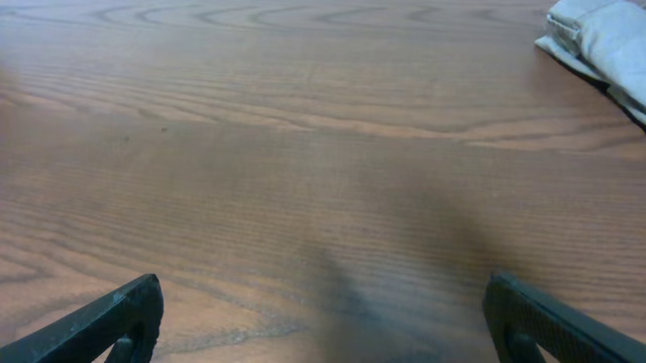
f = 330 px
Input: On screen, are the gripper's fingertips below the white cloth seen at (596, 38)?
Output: Yes.
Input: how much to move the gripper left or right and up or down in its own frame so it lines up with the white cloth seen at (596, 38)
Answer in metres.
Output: Move 0.267 m right and 0.065 m up.
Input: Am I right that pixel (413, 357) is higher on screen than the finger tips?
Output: No.
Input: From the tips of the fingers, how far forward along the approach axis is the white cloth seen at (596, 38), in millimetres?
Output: 275 mm from the fingertips.
